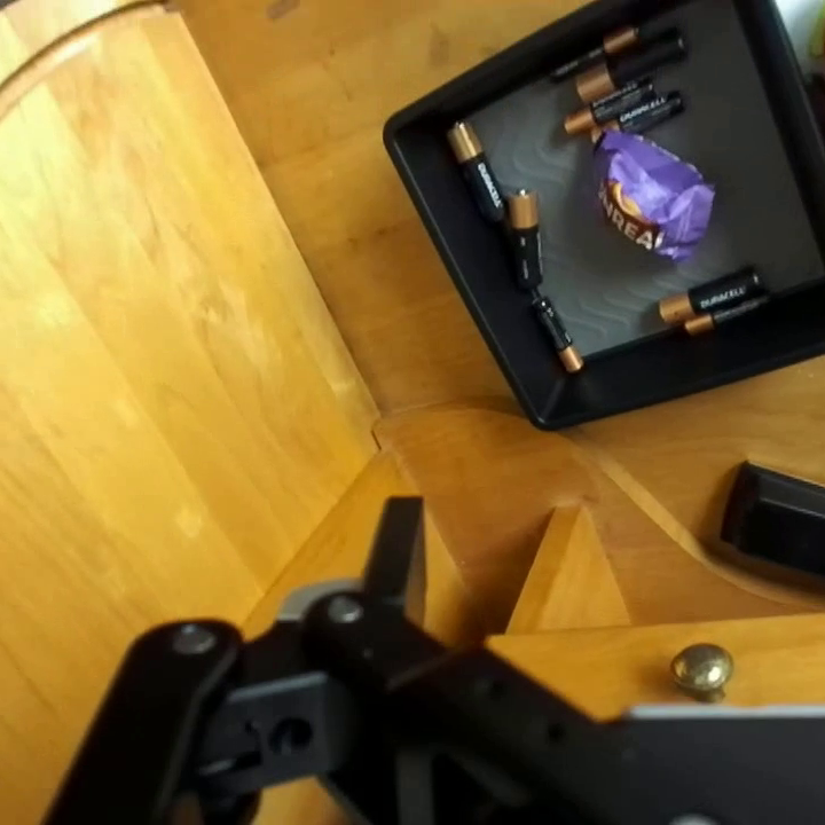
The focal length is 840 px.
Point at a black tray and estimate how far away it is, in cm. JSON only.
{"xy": [816, 322], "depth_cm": 37.8}
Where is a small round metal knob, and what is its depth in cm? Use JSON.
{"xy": [704, 662], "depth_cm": 28.9}
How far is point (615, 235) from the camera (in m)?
0.411
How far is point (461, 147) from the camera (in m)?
0.400
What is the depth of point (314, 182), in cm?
45.8
